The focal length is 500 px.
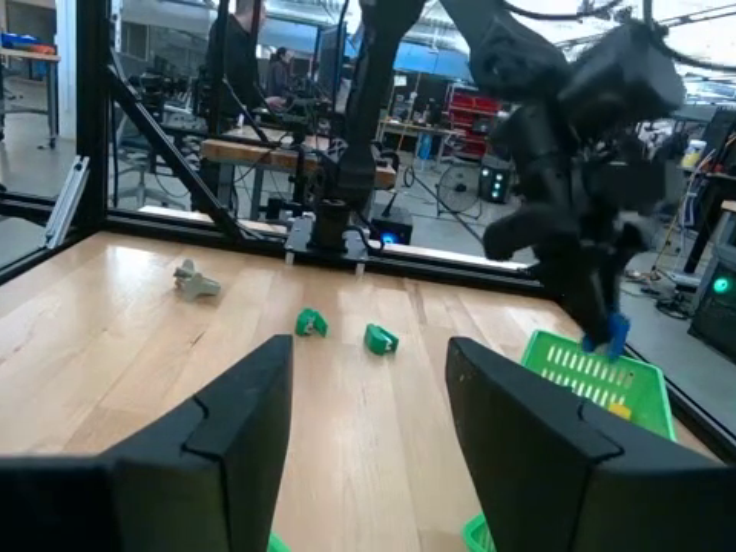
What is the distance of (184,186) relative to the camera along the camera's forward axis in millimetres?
714

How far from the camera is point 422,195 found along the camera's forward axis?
4.39 meters

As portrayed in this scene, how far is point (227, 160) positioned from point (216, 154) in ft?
0.16

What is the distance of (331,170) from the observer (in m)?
0.72

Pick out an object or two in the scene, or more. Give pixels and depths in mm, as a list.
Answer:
- blue stapler (614,331): 407 mm

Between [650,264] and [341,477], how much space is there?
4.71 metres

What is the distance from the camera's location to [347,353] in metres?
0.51

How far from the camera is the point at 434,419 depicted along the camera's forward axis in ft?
1.41

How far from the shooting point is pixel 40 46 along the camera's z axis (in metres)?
3.97

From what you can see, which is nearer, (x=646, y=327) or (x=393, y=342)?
(x=393, y=342)

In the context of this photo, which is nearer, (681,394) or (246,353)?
(246,353)

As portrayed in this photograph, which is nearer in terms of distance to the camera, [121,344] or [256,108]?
[121,344]

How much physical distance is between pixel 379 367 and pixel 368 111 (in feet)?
1.17

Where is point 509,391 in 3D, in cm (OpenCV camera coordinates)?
(2.2, 1.8, 8.0)

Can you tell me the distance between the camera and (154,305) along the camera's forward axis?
0.52 metres

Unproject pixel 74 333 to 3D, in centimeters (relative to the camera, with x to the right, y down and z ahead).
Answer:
(-27.5, 5.4, 44.2)

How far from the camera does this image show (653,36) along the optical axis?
0.39m

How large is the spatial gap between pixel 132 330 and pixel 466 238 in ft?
11.22
